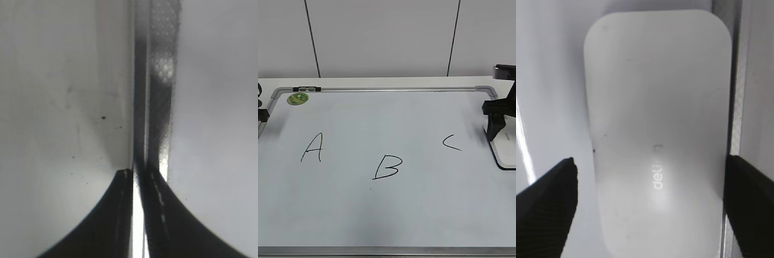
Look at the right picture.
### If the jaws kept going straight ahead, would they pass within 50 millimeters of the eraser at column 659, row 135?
yes

